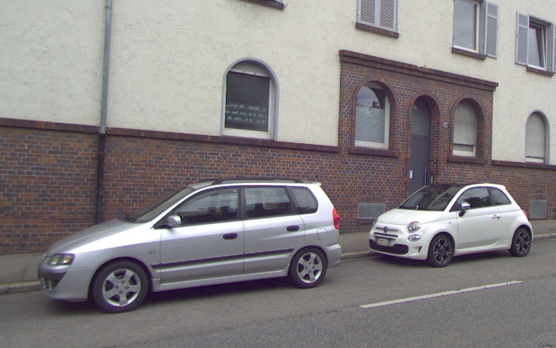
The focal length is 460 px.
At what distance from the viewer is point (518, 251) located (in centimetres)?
899

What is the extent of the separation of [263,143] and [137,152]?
2.77 m

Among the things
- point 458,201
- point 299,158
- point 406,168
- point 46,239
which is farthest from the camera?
point 406,168

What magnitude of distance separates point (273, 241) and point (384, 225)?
2.83 m

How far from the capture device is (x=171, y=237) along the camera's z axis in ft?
19.1

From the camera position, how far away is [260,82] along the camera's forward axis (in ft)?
39.9

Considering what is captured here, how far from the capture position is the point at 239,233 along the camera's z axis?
20.3 ft

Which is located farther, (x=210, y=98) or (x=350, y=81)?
(x=350, y=81)

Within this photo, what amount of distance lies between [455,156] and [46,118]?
10.5 meters

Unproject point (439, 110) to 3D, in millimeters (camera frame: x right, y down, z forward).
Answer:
(4737, -1801, 13054)

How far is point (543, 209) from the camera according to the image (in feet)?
49.8

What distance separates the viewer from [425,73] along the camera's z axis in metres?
12.8

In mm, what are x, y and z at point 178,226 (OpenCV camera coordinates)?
(-1214, 619, 5865)

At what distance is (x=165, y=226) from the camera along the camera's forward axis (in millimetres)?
5805

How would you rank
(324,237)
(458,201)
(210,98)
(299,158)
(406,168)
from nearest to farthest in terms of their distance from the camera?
(324,237), (458,201), (210,98), (299,158), (406,168)

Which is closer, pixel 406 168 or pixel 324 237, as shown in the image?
pixel 324 237

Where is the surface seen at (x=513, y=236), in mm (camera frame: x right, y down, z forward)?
(4794, 1228, 8948)

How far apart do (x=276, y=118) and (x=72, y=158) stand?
4385 millimetres

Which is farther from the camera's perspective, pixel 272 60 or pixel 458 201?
pixel 272 60

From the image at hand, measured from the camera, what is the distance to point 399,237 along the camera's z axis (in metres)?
8.05

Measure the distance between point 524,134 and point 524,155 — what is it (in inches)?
27.3

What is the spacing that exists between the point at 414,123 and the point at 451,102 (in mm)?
1293

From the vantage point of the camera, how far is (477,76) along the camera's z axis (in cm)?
1360
